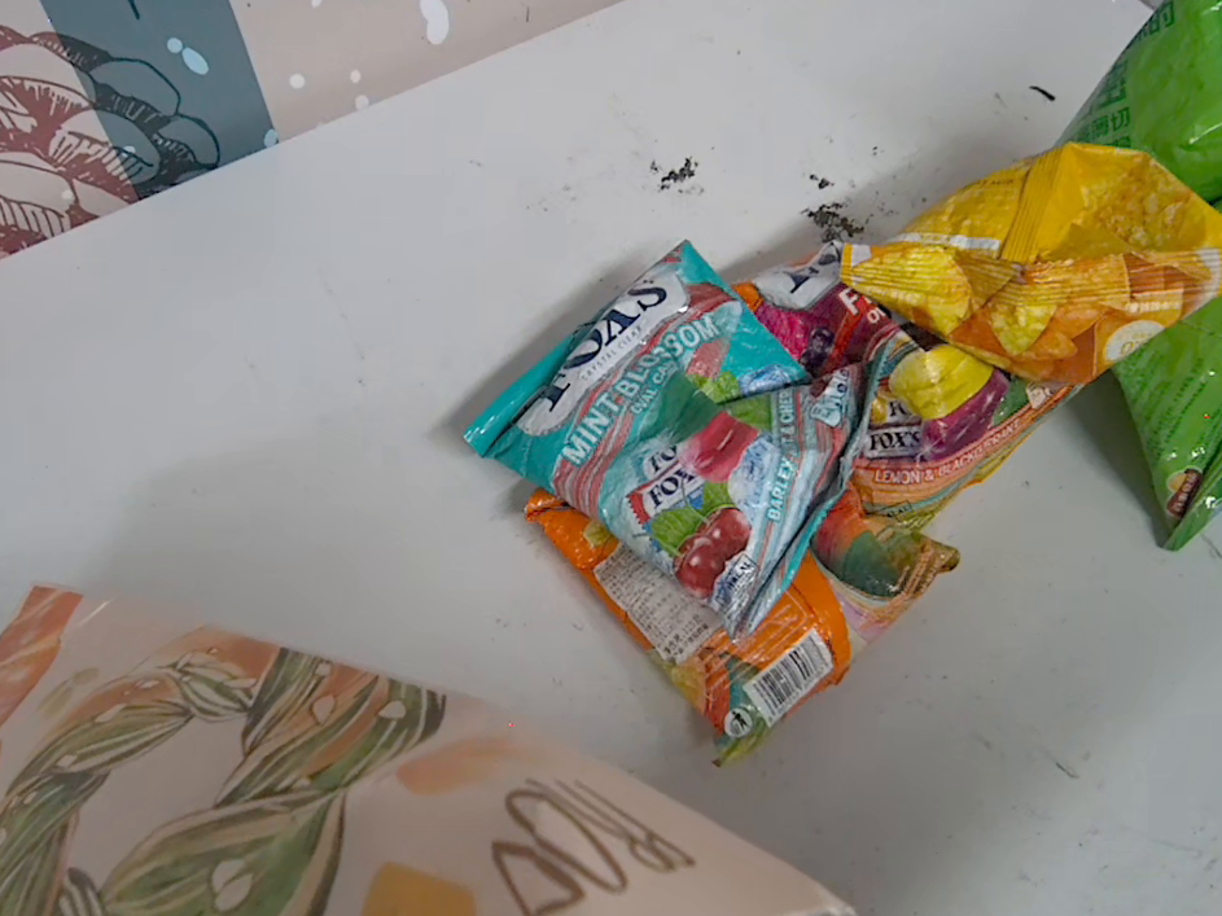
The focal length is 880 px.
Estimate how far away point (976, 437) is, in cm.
36.6
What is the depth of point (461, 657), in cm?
37.3
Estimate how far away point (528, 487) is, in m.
0.408
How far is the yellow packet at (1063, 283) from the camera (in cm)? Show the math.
Real span ≈ 8.3 cm
Edge pixels: (1005, 169), (1106, 368)
Span in the image = √((1106 - 1005)² + (368 - 169)²) = 223 px
Distance from the camera = focal length × real span / span in the image = 880 × 8.3 / 223 = 32.8 cm
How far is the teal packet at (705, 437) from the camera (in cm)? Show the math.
Real span ≈ 12.7 cm
Edge pixels: (569, 338), (818, 519)
Span in the image = √((818 - 569)² + (519 - 338)²) = 308 px
Distance from the camera = focal length × real span / span in the image = 880 × 12.7 / 308 = 36.3 cm
